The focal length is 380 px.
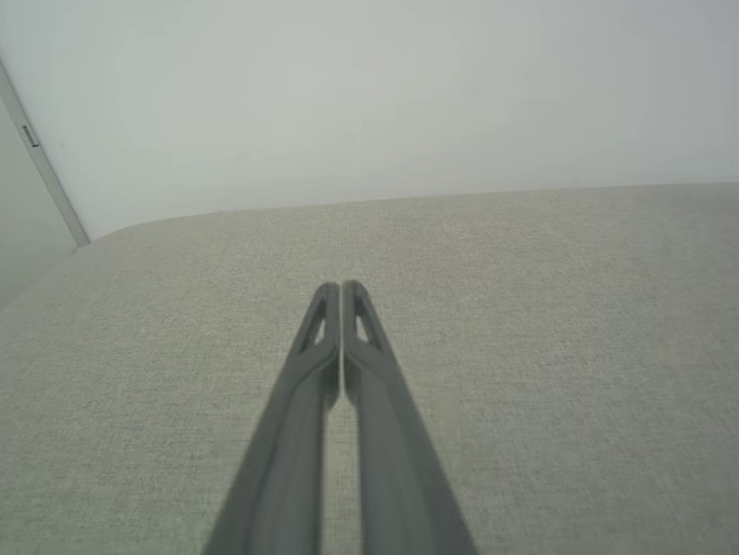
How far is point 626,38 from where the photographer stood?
0.525 m

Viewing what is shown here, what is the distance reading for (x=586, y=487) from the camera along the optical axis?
0.184 meters

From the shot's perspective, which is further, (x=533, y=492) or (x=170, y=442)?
(x=170, y=442)

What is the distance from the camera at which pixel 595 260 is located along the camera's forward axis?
32.4 centimetres

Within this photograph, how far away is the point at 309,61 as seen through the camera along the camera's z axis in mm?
552

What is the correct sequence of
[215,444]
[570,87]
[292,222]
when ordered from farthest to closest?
[570,87], [292,222], [215,444]

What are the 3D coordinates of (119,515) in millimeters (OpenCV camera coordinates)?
(-126, 120, 185)

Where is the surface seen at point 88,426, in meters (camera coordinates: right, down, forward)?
(-0.172, 0.092, 0.225)

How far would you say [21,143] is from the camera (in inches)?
23.32

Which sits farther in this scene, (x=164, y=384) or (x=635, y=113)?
(x=635, y=113)

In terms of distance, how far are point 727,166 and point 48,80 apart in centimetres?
114.1

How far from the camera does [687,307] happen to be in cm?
26.9

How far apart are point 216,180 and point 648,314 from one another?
645mm

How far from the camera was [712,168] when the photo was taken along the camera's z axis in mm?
627

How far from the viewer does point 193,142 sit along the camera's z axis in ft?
2.044

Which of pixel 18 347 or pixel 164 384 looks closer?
pixel 164 384

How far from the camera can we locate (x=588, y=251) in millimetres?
336

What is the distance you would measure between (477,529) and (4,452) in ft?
0.901

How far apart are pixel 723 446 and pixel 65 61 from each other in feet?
2.834

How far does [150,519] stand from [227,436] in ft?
0.169

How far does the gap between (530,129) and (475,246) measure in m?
0.354

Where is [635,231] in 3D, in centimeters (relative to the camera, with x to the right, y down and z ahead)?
(25.8, -4.4, 36.2)

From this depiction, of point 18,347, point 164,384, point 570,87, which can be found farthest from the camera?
point 570,87
